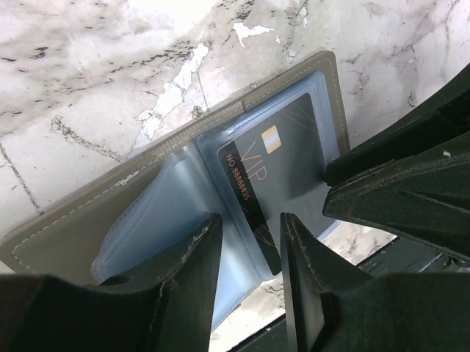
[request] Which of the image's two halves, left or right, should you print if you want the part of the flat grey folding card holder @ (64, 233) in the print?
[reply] Left
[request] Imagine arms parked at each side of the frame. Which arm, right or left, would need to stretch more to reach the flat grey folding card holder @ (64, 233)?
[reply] Right
